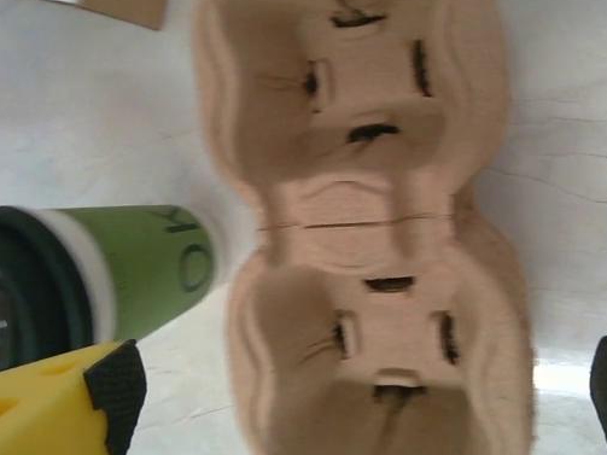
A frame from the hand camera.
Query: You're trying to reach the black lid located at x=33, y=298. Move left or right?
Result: left
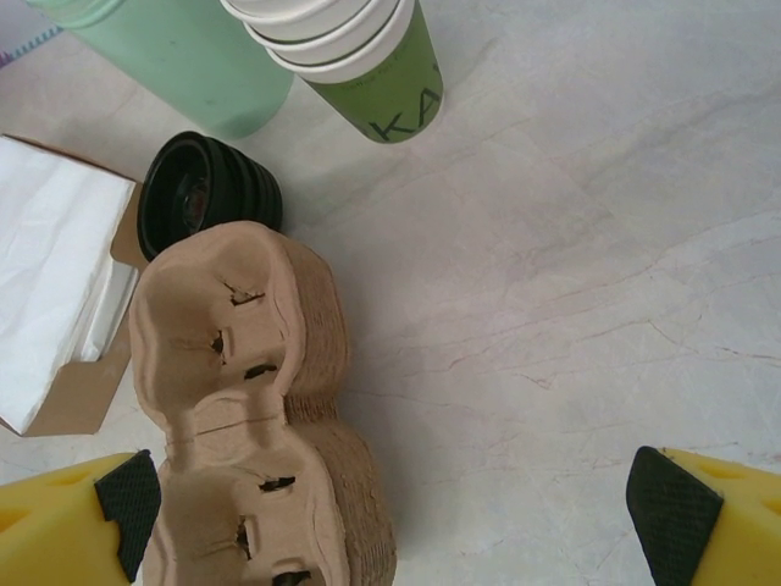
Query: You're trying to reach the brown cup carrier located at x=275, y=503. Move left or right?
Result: left
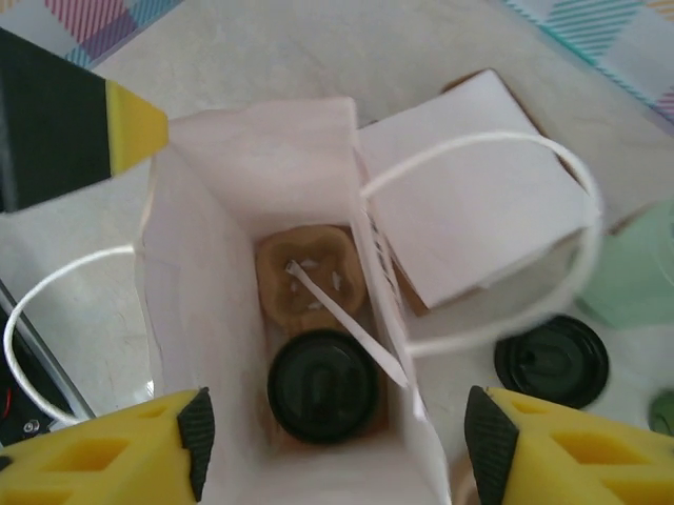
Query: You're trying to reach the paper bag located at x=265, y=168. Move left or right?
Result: left
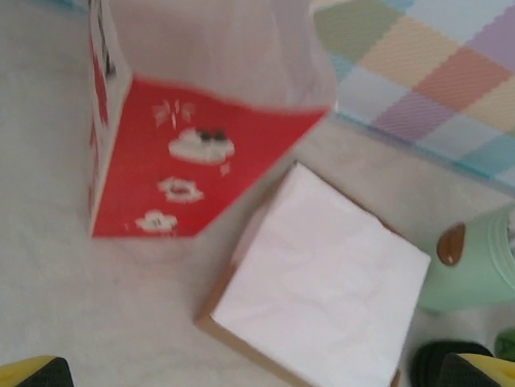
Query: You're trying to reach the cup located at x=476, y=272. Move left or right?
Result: right
